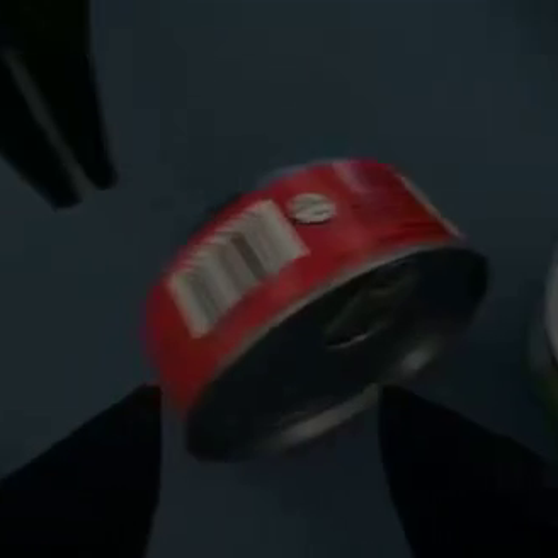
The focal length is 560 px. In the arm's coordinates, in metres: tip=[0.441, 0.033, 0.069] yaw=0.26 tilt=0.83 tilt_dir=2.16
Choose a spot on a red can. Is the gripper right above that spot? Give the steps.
Red can: pixel (308, 298)
Going straight down, the gripper lands at: (331, 459)
Offset right in the image ≈ 0.011 m (measured parallel to the ground, though from here the point appears left of the landing spot)
Offset up in the image ≈ 0.017 m
Image right, in the arm's axes = (cos(yaw), sin(yaw)) = (cos(0.26), sin(0.26)) = (0.966, 0.257)
Image up, in the arm's axes = (-sin(yaw), cos(yaw)) = (-0.257, 0.966)
Move = offset right × image right + offset up × image up = 0.011 × (0.966, 0.257) + 0.017 × (-0.257, 0.966) = (0.006, 0.019) m
New position = tip + move = (0.441, 0.033) + (0.006, 0.019) = (0.447, 0.052) m
Length of the move = √(0.006² + 0.019²) = 0.01992 m
Lined up (within 0.02 m)? 0.01992 < 0.02, so yes
